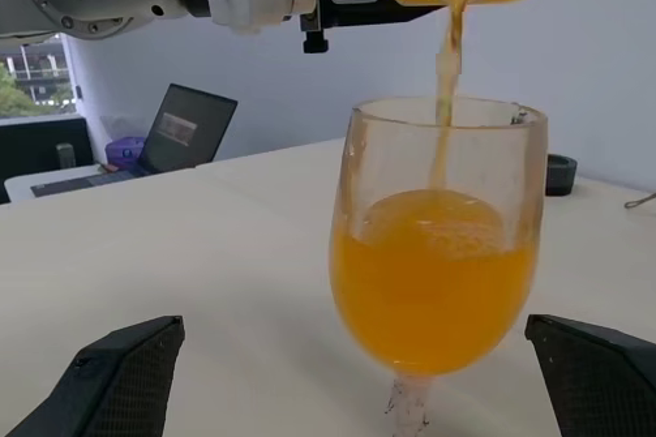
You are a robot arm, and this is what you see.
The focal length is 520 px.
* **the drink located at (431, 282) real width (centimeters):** 7
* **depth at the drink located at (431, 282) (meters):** 0.16
